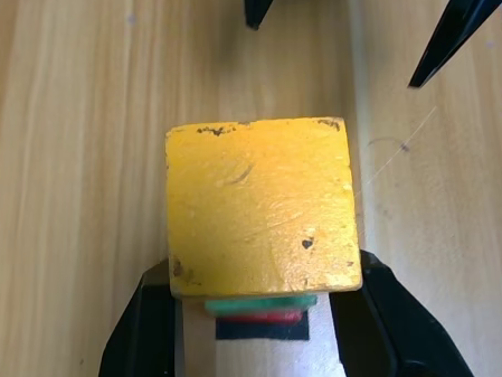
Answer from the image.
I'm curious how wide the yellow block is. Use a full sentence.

In reality, the yellow block is 4.0 cm wide.

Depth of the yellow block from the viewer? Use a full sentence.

Looking through the camera, the yellow block is about 9.5 cm away.

